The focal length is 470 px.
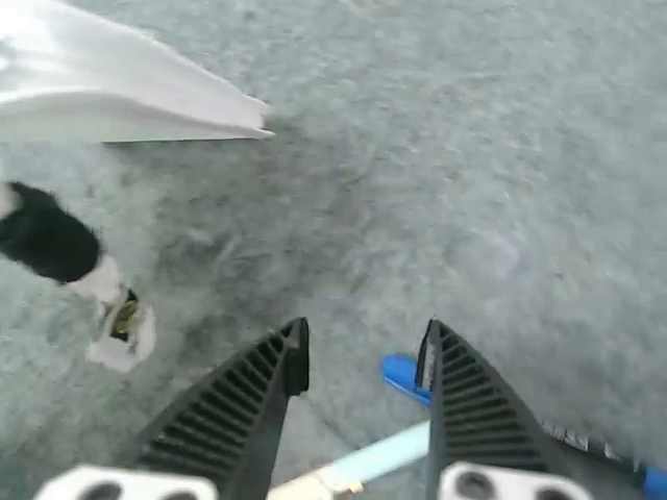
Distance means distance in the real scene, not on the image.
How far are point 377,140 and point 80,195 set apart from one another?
177 millimetres

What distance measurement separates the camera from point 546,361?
215 millimetres

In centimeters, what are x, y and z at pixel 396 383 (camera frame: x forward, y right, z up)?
(21.7, 2.5, -6.1)

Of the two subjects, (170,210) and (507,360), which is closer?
(507,360)

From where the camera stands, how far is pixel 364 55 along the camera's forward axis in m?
0.302

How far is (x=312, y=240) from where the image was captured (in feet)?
0.822

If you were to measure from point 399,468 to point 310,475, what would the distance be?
39mm

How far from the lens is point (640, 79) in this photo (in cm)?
27.7

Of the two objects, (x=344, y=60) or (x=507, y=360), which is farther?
(x=344, y=60)

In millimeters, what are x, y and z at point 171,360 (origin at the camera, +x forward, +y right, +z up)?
(232, -84, -54)

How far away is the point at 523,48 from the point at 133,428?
0.306 metres

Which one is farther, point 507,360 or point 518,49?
point 518,49

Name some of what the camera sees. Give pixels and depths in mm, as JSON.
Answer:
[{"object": "blue pen", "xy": [401, 375], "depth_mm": 216}]

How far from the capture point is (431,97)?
0.928 feet

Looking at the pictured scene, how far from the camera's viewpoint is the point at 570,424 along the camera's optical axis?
20.4 cm

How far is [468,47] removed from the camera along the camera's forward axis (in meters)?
0.298

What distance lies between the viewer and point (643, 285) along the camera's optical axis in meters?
0.224

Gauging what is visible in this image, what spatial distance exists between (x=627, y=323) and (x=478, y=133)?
125 mm
